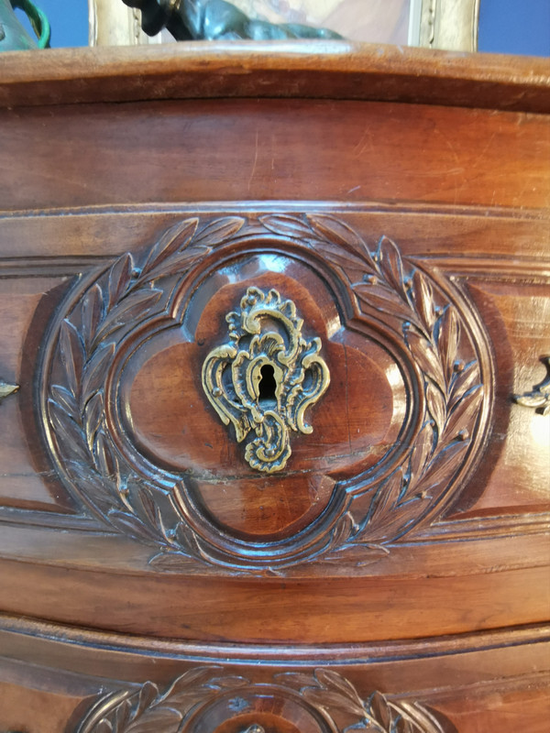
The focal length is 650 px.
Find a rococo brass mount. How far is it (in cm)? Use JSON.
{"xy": [265, 377], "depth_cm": 33.0}
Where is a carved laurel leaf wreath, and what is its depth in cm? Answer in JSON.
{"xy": [371, 296], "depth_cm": 32.5}
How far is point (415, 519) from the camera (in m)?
0.34
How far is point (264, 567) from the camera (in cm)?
34.7
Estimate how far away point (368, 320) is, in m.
0.33
